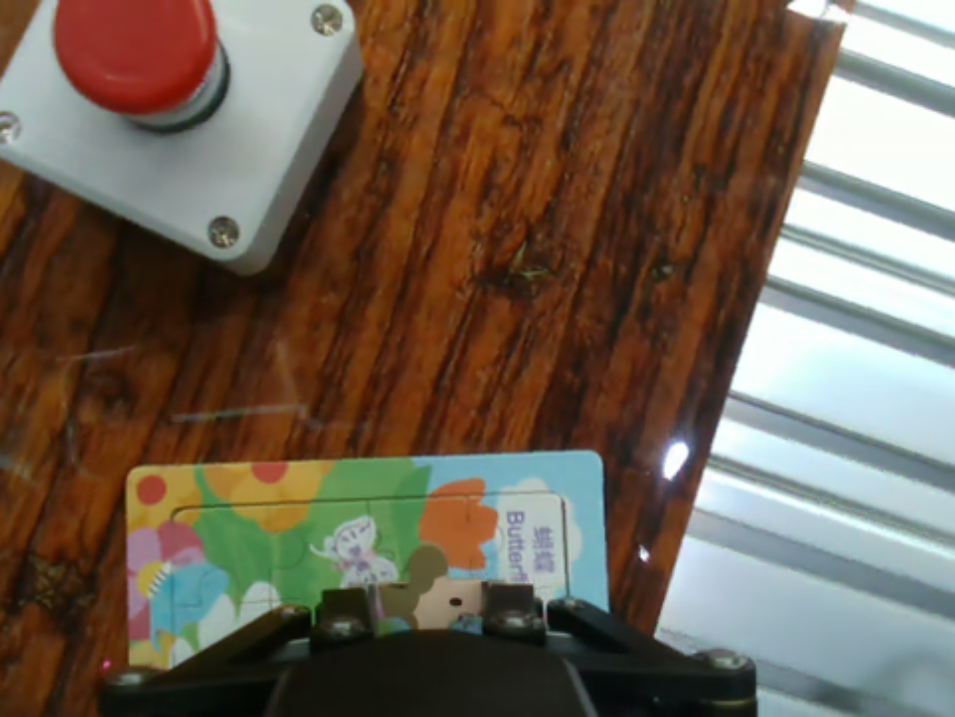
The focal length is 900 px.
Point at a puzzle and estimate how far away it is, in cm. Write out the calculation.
Location: (253, 534)
Endpoints: (129, 567), (604, 551)
Apparent size = √((604 - 129)² + (567 - 551)²) = 475 px
Real size ≈ 14.8 cm
Distance from the camera = focal length · real size / apparent size = 900 · 14.8 / 475 = 28.0 cm
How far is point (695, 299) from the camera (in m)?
0.296
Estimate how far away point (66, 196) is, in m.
0.286
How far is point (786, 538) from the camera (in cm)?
29.7
